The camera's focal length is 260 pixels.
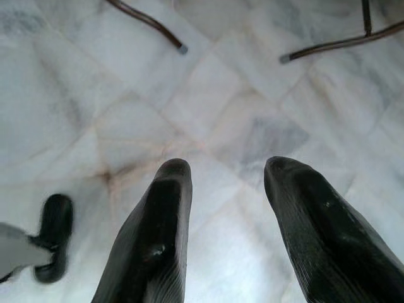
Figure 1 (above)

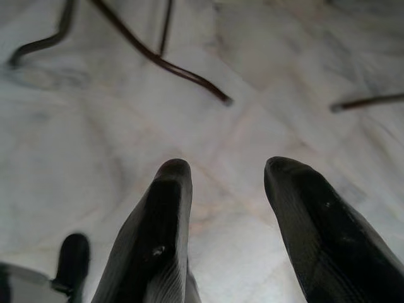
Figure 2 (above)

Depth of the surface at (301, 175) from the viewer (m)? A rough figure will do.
0.08m.
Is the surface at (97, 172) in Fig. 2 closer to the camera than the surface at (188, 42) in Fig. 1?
Yes.
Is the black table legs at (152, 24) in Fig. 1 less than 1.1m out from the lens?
Yes.
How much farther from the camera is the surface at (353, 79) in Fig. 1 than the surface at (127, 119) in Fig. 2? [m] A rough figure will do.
0.11m.
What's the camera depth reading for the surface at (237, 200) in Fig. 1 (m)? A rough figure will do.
0.68m.
